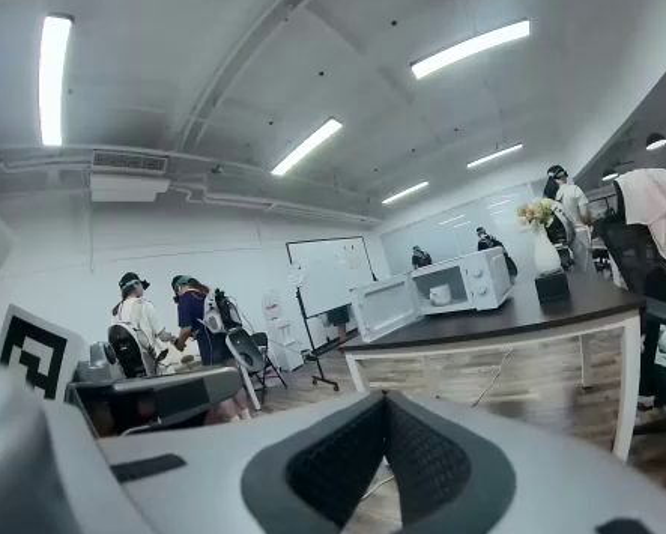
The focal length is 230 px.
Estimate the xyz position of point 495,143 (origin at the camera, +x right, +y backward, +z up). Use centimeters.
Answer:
(381.4, -431.9, 316.5)

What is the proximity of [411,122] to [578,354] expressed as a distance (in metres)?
4.631

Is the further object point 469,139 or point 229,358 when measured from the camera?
point 469,139

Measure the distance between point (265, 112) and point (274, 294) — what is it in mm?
2879

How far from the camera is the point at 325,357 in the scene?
3864 millimetres

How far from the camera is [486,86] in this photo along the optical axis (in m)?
2.878

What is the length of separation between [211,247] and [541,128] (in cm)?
735.5

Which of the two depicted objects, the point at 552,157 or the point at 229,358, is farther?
the point at 552,157

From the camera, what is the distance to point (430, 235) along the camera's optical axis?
573.0 cm

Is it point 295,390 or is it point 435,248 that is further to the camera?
point 435,248

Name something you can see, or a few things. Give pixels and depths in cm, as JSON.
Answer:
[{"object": "microwave", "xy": [445, 289], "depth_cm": 102.6}]

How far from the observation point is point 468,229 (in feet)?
16.623

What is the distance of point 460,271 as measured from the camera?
97.8 cm

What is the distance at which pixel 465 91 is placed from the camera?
3045mm

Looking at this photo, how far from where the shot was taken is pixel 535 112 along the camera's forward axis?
3262mm

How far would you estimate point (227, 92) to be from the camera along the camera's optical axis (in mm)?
2257

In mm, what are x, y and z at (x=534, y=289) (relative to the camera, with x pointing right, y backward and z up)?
(961, -822, -100)

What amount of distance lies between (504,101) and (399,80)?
2484mm
